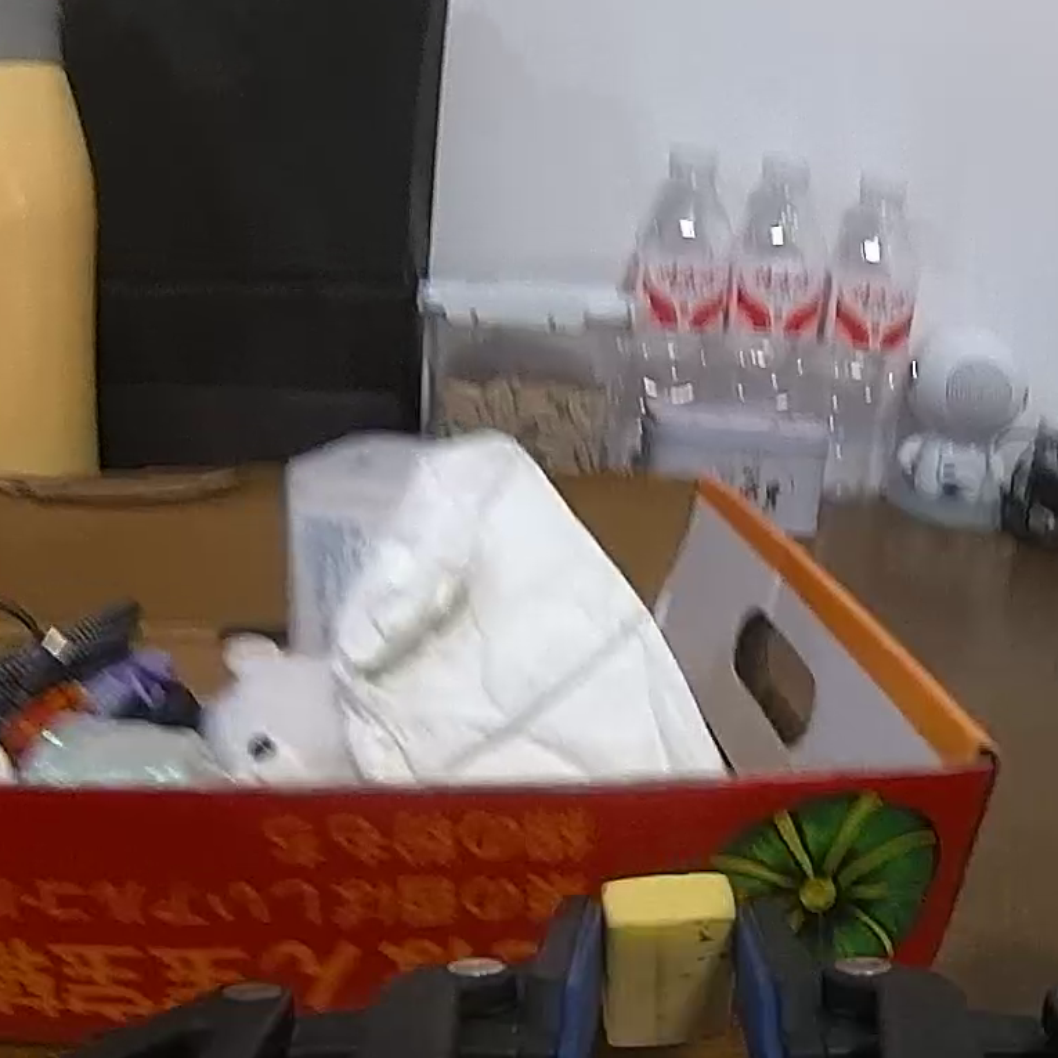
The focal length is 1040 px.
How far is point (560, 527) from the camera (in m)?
0.258
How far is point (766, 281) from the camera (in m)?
0.624
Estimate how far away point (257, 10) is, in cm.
46.1
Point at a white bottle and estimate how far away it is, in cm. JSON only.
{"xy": [682, 264], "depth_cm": 61.7}
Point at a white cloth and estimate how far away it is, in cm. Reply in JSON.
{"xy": [498, 646], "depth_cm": 24.4}
